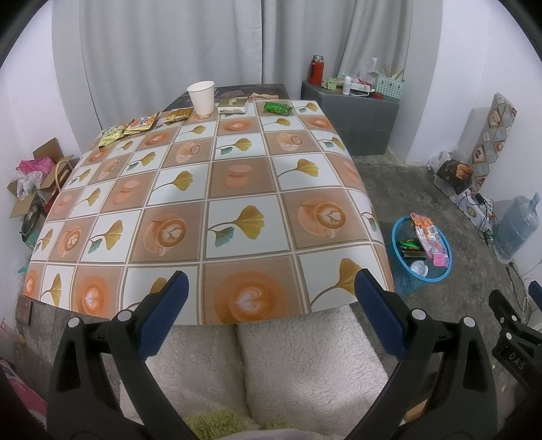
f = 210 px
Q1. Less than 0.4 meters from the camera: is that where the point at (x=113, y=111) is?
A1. no

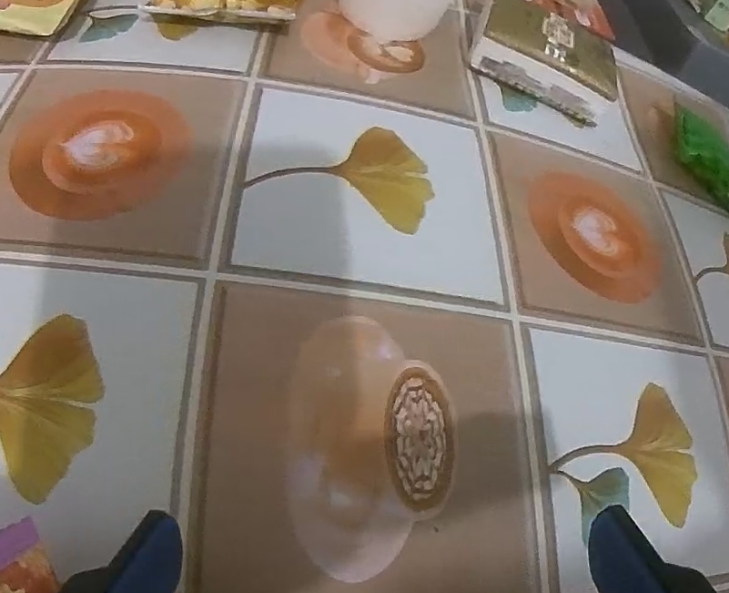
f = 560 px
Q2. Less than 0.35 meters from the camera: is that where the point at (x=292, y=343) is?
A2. yes

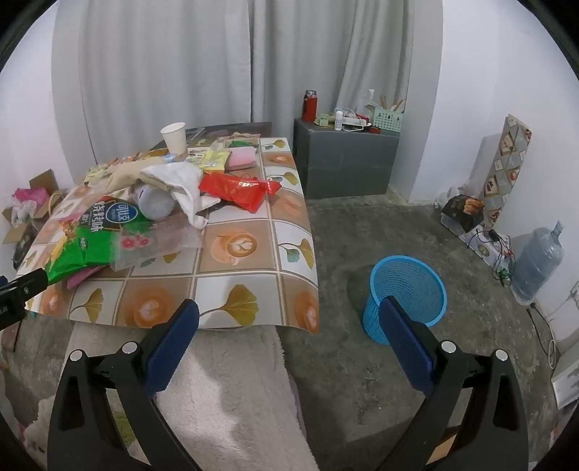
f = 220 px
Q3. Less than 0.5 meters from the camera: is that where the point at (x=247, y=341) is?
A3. yes

